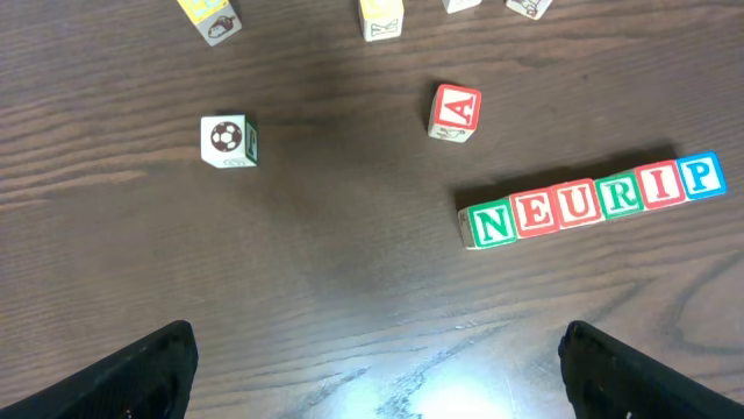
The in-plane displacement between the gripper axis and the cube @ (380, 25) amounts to 5 mm right and 73 mm up.
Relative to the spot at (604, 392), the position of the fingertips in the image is higher.
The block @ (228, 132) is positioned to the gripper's left.
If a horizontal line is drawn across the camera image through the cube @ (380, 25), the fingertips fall below it.
